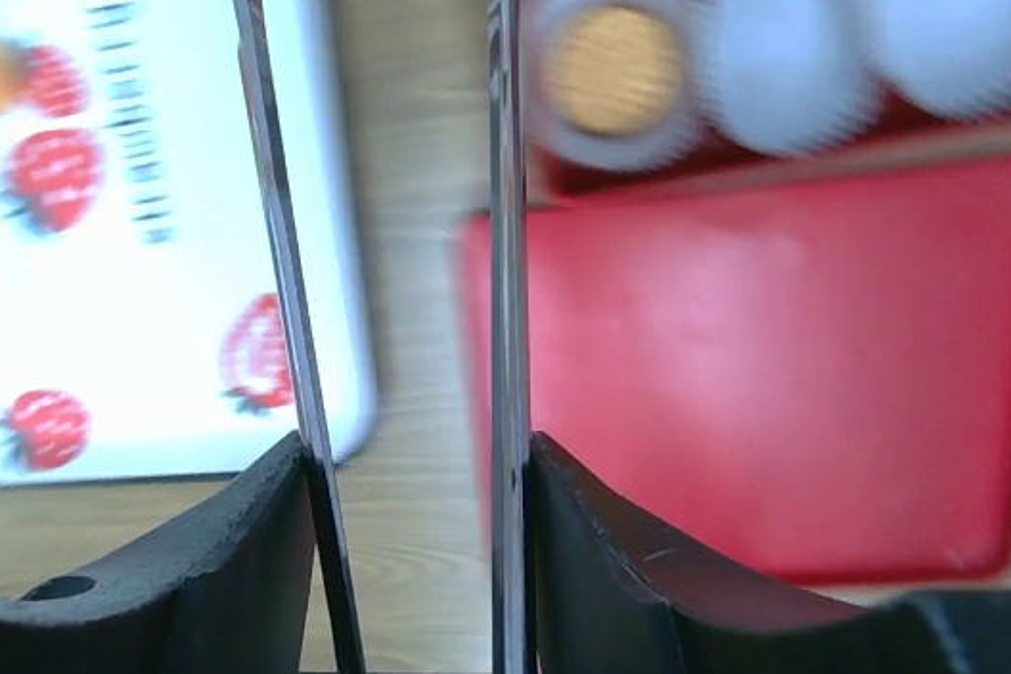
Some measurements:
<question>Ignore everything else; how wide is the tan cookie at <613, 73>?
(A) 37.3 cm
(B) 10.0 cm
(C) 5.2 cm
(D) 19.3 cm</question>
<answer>(C) 5.2 cm</answer>
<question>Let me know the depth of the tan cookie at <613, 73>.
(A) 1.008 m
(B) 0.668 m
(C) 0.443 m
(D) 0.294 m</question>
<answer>(D) 0.294 m</answer>
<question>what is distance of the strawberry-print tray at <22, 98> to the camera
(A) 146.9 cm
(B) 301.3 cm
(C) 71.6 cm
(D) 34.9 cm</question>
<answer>(D) 34.9 cm</answer>
